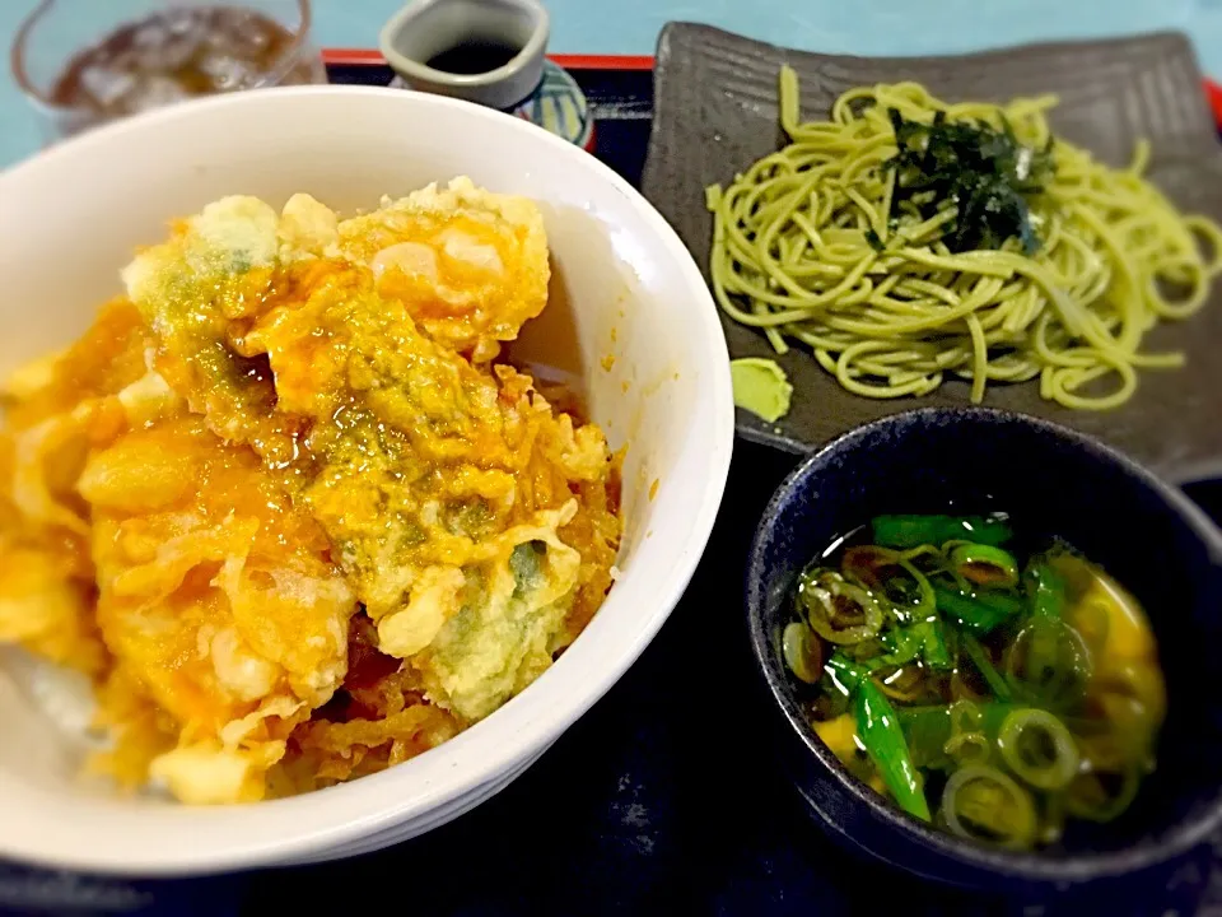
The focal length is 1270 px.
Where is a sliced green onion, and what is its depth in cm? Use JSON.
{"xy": [889, 749], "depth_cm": 28.9}
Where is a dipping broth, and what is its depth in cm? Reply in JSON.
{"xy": [976, 675], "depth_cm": 30.8}
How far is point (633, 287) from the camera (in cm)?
28.6
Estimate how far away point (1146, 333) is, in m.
0.46
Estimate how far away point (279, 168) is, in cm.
30.2
